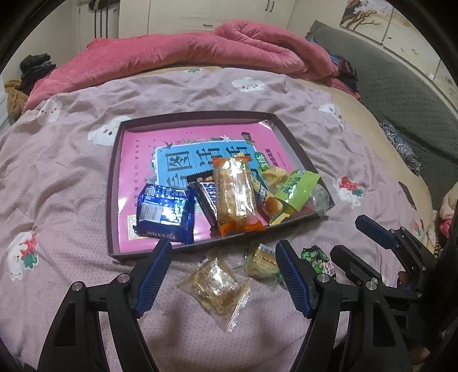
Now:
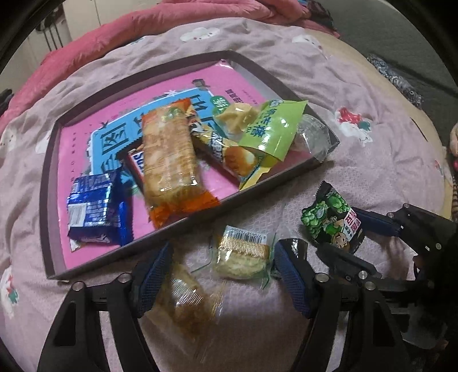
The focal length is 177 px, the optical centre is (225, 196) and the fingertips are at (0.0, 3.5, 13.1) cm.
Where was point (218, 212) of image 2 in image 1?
[255, 235]
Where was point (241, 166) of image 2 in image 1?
[274, 210]
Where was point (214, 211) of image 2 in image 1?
[256, 233]
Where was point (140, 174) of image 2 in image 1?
[208, 198]
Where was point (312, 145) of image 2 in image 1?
[317, 204]
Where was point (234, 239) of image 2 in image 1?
[264, 252]
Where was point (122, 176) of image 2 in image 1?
[190, 195]
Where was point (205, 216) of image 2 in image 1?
[249, 235]
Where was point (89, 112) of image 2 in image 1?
[152, 128]
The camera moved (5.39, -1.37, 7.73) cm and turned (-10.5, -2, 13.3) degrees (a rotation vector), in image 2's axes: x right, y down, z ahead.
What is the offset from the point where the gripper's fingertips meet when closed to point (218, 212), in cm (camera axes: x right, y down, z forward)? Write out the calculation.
In image 1: (255, 235)
Lens distortion: small
Without the rotation = (255, 235) rotated by (10.5, 2, -13.3) degrees = (265, 194)
Disparity in x = 265 - 218 = 47 px
Pixels from centre = 265 - 225 = 40 px
Depth = (focal length * move right - pixels from centre * move ahead) / disparity = (177 * 5.39 - 40 * 7.73) / 47 = (954.03 - 309.2) / 47 = 644.83 / 47 = 13.7 cm
Right of the camera = (x - centre x) * depth / focal length = (218 - 225) * 13.7 / 177 = -0.5 cm
Down from the camera = (y - centre y) * depth / focal length = (212 - 196) * 13.7 / 177 = 1.2 cm
From the fingertips = (right, down, depth) - fingertips = (-0.5, 1.2, 13.7) - (0.0, 3.5, 13.1) = (-0.5, -2.3, 0.6) cm
Would closing now pinch that exact spot? no
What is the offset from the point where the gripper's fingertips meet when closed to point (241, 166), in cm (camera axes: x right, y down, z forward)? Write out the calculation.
In image 1: (274, 210)
Lens distortion: small
Without the rotation = (274, 210) rotated by (10.5, 2, -13.3) degrees = (279, 165)
Disparity in x = 279 - 241 = 38 px
Pixels from centre = 279 - 225 = 54 px
Depth = (focal length * move right - pixels from centre * move ahead) / disparity = (177 * 5.39 - 54 * 7.73) / 38 = (954.03 - 417.42) / 38 = 536.61 / 38 = 14.1 cm
Right of the camera = (x - centre x) * depth / focal length = (241 - 225) * 14.1 / 177 = 1.3 cm
Down from the camera = (y - centre y) * depth / focal length = (166 - 196) * 14.1 / 177 = -2.4 cm
From the fingertips = (right, down, depth) - fingertips = (1.3, -2.4, 14.1) - (0.0, 3.5, 13.1) = (1.3, -5.9, 1.0) cm
Would closing now pinch that exact spot? no
